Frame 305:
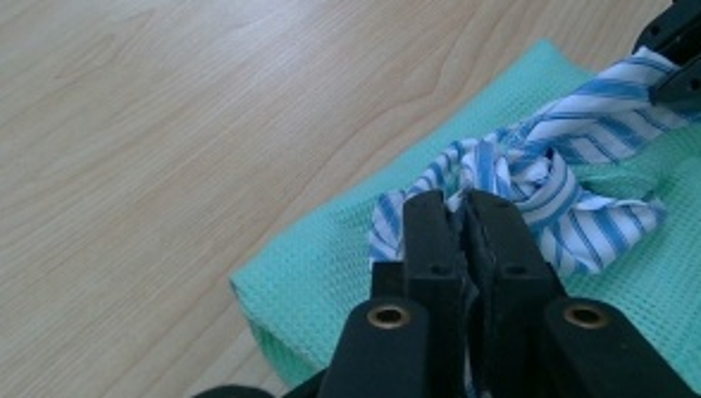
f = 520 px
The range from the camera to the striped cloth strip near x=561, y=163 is 124 mm.
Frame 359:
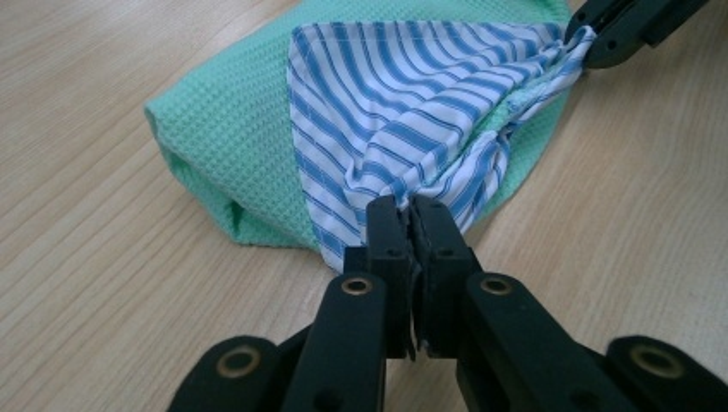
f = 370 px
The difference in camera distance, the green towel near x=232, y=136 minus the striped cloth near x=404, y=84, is -33 mm.
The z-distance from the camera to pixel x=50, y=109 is 174 mm.
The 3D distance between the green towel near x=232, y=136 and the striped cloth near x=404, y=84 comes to 69 mm.
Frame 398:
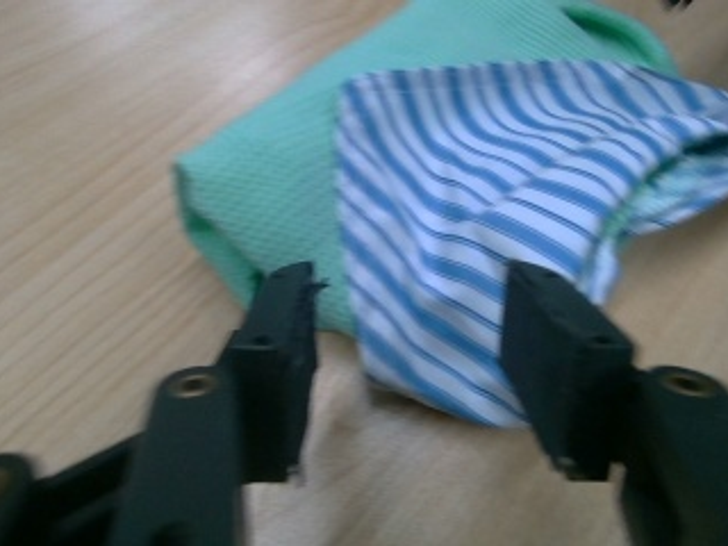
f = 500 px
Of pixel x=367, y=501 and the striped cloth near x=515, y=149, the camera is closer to pixel x=367, y=501.
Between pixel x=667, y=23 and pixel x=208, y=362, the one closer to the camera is pixel x=208, y=362.
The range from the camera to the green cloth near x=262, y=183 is 140 mm.
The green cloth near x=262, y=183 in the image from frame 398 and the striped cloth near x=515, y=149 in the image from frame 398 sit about 74 mm from each other.
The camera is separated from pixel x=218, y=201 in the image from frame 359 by 131 mm.
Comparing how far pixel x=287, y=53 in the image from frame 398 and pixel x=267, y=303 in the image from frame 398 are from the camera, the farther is pixel x=287, y=53 in the image from frame 398.
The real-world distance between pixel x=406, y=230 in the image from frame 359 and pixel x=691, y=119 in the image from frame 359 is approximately 136 mm.
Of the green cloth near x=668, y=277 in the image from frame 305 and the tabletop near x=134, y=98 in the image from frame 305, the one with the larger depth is the tabletop.
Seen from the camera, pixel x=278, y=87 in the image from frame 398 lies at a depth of 205 mm.
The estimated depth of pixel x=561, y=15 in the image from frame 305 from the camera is 248 mm.
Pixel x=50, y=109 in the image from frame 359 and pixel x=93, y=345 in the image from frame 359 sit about 121 mm from each other.
